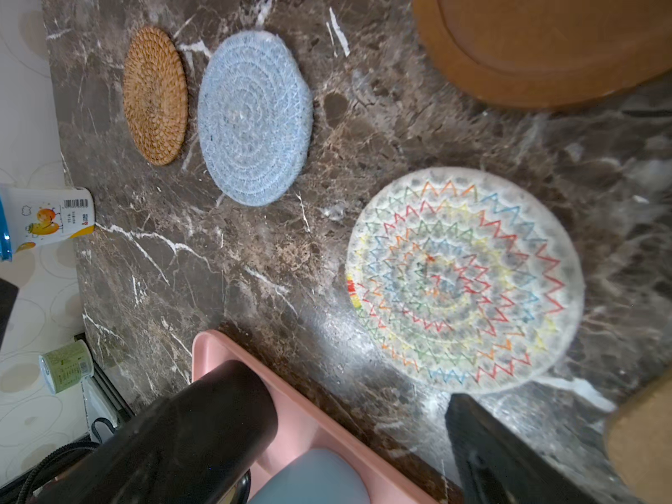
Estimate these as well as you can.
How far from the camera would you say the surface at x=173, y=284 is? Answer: From the viewpoint of this photo, the surface at x=173, y=284 is 296 millimeters away.
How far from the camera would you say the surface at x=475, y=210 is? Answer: From the viewpoint of this photo, the surface at x=475, y=210 is 130 millimeters away.
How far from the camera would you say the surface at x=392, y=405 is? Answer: From the viewpoint of this photo, the surface at x=392, y=405 is 181 millimeters away.
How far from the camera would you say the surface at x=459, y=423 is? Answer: From the viewpoint of this photo, the surface at x=459, y=423 is 91 millimeters away.
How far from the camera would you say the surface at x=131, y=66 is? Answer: From the viewpoint of this photo, the surface at x=131, y=66 is 248 millimeters away.
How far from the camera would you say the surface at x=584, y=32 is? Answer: From the viewpoint of this photo, the surface at x=584, y=32 is 101 millimeters away.
